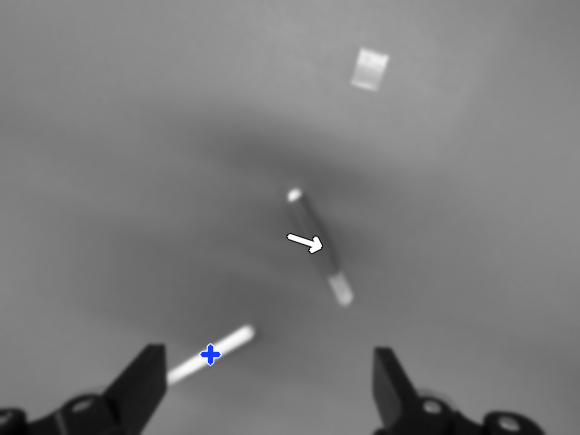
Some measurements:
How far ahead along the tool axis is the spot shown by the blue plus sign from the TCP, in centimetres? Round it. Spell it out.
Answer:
Twenty-three centimetres
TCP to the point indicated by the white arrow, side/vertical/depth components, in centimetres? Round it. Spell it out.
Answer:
Right: four centimetres, then up: two centimetres, then forward: nineteen centimetres
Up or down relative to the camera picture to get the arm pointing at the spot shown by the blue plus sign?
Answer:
Down
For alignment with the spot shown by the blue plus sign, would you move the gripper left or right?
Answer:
Left
